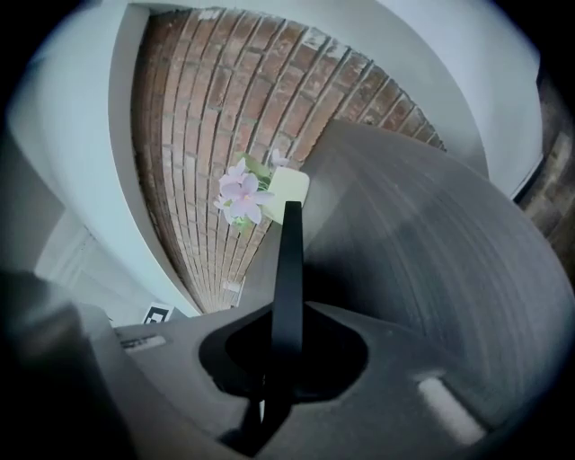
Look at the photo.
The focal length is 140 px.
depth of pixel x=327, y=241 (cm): 14.7
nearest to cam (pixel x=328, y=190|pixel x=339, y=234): pixel x=339, y=234
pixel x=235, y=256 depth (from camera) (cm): 81.2
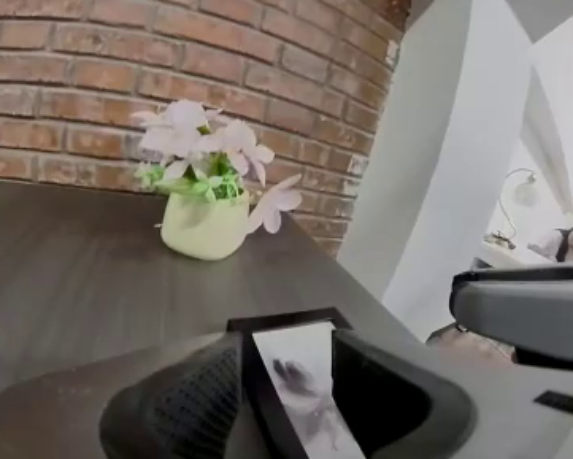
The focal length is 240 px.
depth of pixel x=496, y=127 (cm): 46.2
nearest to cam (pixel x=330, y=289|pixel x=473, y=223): pixel x=330, y=289
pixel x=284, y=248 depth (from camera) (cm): 37.2
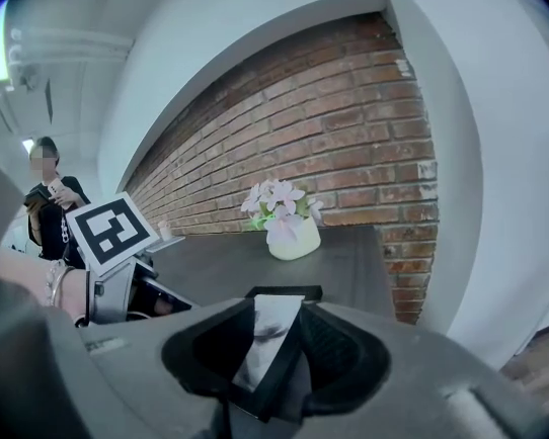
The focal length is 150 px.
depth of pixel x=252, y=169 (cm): 56.6
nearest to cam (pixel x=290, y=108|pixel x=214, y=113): pixel x=290, y=108
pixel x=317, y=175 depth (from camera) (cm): 46.3
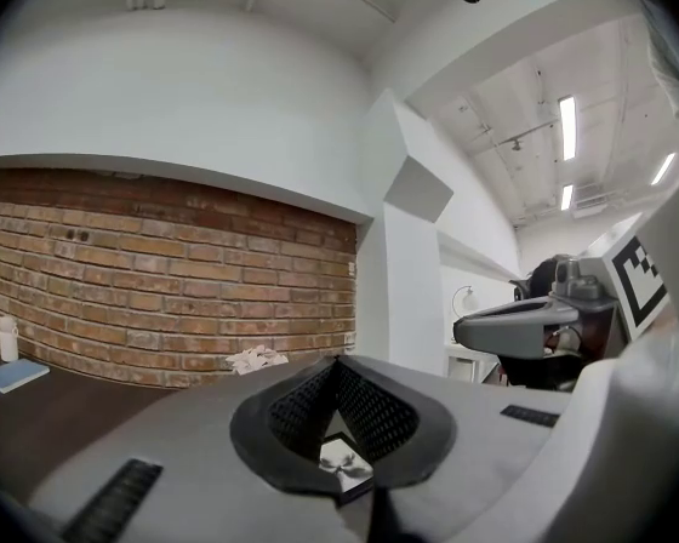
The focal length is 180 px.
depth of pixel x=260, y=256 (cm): 61.3
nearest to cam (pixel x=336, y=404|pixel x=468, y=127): pixel x=336, y=404
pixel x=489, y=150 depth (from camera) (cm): 189.9
